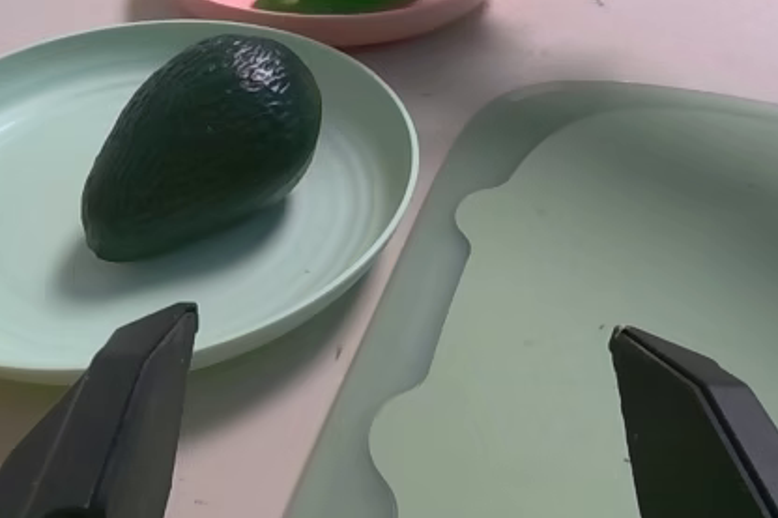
Determine the physical width of the avocado located at x=214, y=139. Use inches.
2.1

What does the avocado located at x=214, y=139 measure lengthwise (inches)?
3.3

